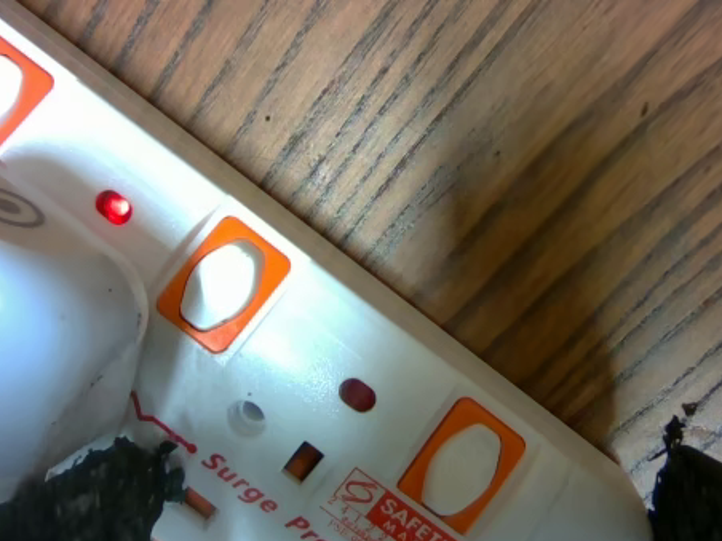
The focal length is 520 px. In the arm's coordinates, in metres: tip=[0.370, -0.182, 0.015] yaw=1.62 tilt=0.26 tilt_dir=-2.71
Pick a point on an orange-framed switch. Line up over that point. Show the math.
Orange-framed switch: at (470, 422)
Spot straight below the gripper: (410, 475)
Error right in the image ≈ 0.010 m
Error up in the image ≈ 0.009 m
Image right, in the arm's axes = (cos(yaw), sin(yaw)) = (cos(1.62), sin(1.62)) = (-0.049, 0.999)
Image up, in the arm's axes = (-sin(yaw), cos(yaw)) = (-0.999, -0.049)
Move = error right * image right + error up * image up = 0.010 * (-0.049, 0.999) + 0.009 * (-0.999, -0.049) = (-0.009, 0.010) m
Target = tip + move = (0.370, -0.182) + (-0.009, 0.010) = (0.361, -0.172) m
Distance to move = sqrt((-0.009)^2 + 0.010^2) = 0.013 m
Lined up already (within 0.02 m)? 0.013 < 0.02, so yes
